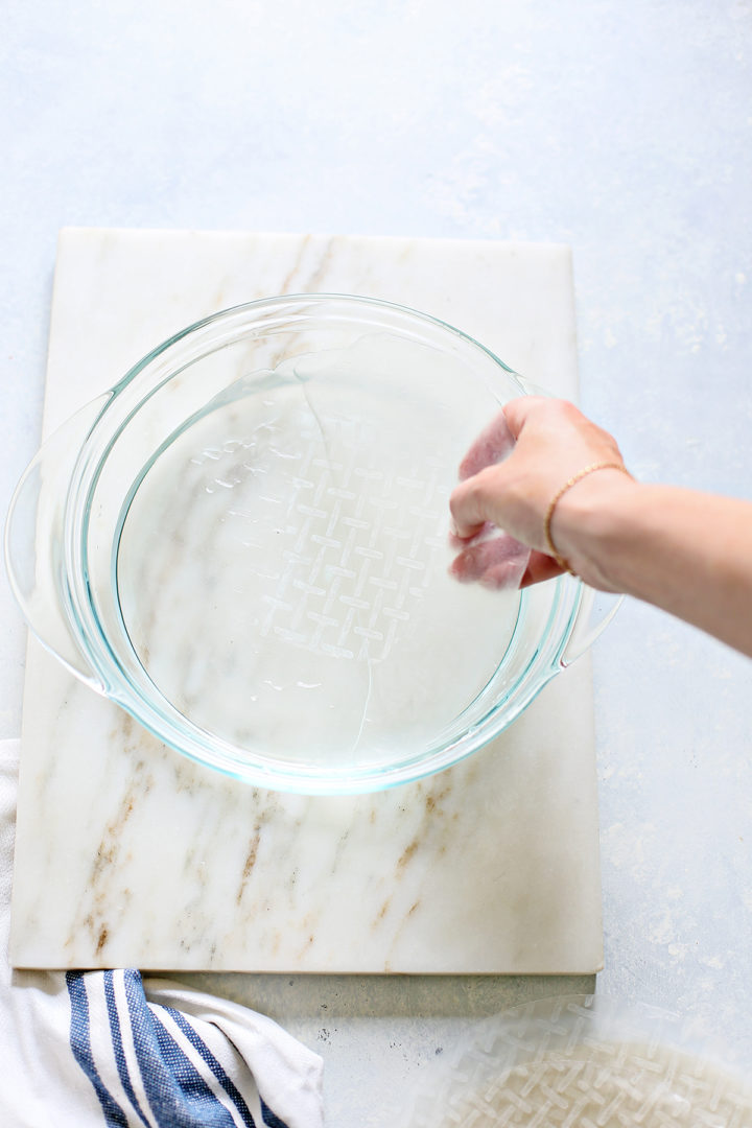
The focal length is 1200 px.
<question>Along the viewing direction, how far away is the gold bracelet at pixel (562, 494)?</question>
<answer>About 0.579 m</answer>
